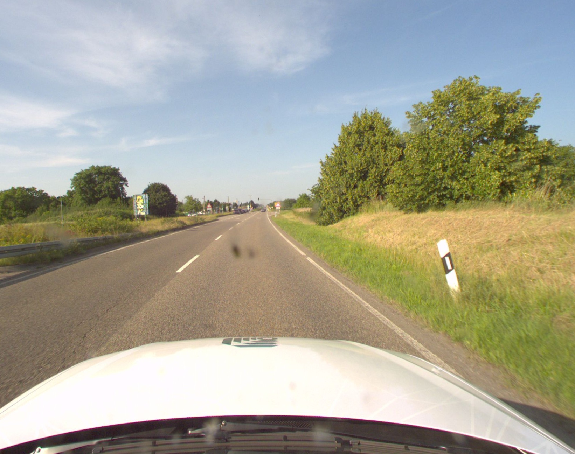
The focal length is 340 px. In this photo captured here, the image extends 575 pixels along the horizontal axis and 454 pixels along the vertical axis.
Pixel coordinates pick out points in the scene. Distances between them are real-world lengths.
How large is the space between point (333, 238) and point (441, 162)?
500cm

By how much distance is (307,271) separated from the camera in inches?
330

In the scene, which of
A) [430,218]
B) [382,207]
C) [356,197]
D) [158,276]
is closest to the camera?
[158,276]

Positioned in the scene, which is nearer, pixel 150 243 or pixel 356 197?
pixel 150 243

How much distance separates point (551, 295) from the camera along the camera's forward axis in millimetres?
4946

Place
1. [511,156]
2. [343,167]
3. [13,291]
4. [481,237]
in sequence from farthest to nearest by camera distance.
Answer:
[343,167] > [511,156] > [481,237] > [13,291]

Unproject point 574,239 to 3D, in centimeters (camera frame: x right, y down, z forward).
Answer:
(454, 17, 611)

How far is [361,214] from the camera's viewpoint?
2324 cm

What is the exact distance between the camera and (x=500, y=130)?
13.4 m

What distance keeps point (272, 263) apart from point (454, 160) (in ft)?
26.6

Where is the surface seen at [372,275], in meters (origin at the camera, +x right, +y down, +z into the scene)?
(1.61, 0.93, 7.00)

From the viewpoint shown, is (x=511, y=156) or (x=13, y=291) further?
(x=511, y=156)

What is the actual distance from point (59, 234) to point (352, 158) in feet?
65.8

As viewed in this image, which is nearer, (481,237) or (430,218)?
(481,237)

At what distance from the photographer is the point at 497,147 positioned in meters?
13.5

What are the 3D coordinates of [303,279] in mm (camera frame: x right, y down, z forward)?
(282, 1102, 7403)

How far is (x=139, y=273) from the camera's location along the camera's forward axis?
310 inches

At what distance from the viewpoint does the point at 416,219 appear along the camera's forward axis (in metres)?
12.6

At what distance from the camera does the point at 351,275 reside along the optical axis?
770cm

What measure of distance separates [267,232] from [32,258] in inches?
556

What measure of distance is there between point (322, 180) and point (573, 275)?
23204 millimetres

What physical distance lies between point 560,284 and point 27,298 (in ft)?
27.7

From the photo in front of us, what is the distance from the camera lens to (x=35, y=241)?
950 centimetres
